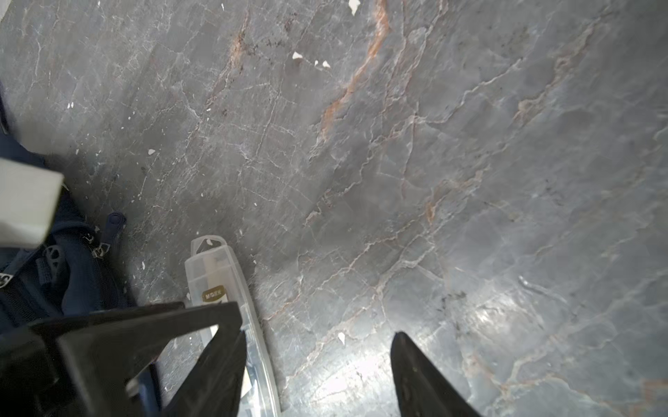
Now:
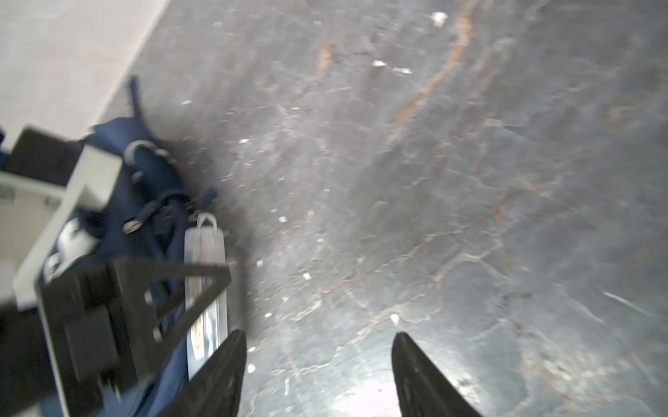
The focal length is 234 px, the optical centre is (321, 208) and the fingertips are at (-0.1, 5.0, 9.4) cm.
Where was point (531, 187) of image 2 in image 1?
[457, 185]
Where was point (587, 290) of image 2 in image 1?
[512, 283]
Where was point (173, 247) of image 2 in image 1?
[72, 294]
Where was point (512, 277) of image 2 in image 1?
[447, 278]
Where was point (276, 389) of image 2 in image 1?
out of view
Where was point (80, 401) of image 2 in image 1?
out of view
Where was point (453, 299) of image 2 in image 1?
[395, 308]
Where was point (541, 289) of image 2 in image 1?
[474, 287]
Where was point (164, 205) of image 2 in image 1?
[49, 245]
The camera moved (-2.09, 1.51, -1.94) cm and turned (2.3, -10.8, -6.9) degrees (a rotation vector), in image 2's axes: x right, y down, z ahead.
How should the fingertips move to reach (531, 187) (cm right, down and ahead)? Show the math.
Same point in image 1: (457, 185)
Lens distortion: small
Corrected for the turn = (457, 185) rotated by (-2.3, 10.8, 6.9) degrees = (525, 214)
Disparity in y = 214 - 187 = 27 px
Pixels from centre = 214 - 208 = 6 px
Depth = (focal length · move down - pixels from centre · move ahead) / disparity = (234 · 1.51 - 6 · (-1.94)) / 27 = (353.34 - (-11.64)) / 27 = 364.98 / 27 = 13.5 cm
Right of the camera = (x - centre x) · depth / focal length = (531 - 321) · 13.5 / 234 = 12.1 cm
Down from the camera = (y - centre y) · depth / focal length = (187 - 208) · 13.5 / 234 = -1.2 cm
From the fingertips = (right, down, depth) - fingertips = (12.1, -1.2, 13.5) - (-0.1, 5.0, 9.4) = (12.2, -6.2, 4.1) cm
Between the fingers? no
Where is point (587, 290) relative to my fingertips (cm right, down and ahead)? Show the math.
Same point in image 1: (512, 283)
Lens distortion: small
Corrected for the turn = (512, 283) rotated by (-2.3, 10.8, 6.9) degrees = (590, 341)
Disparity in y = 341 - 290 = 51 px
Pixels from centre = 341 - 208 = 133 px
Depth = (focal length · move down - pixels from centre · move ahead) / disparity = (234 · 1.51 - 133 · (-1.94)) / 51 = (353.34 - (-258.02)) / 51 = 611.36 / 51 = 12.0 cm
Right of the camera ≈ 13.7 cm
Down from the camera ≈ 4.0 cm
From the fingertips = (right, down, depth) - fingertips = (13.7, 4.0, 12.0) - (-0.1, 5.0, 9.4) = (13.8, -1.0, 2.6) cm
Between the fingers? no
